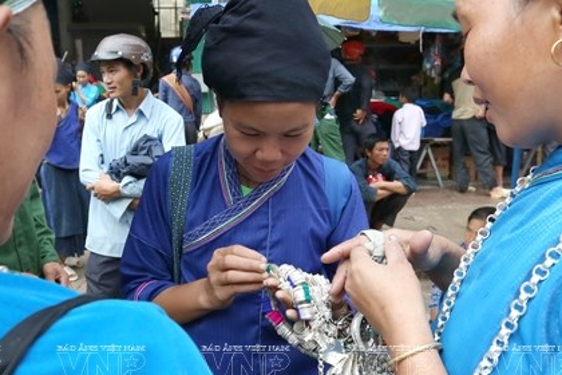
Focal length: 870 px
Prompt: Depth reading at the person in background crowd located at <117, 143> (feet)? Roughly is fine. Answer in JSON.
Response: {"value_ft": 10}

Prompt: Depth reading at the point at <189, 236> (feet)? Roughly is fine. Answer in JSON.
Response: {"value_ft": 5}

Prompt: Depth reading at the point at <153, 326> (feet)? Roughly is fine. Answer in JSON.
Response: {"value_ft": 3}

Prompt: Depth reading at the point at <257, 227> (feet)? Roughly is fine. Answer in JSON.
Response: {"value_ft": 5}

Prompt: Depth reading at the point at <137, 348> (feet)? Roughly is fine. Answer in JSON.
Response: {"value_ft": 3}

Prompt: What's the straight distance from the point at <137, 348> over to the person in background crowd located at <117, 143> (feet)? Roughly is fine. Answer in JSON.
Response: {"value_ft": 8}

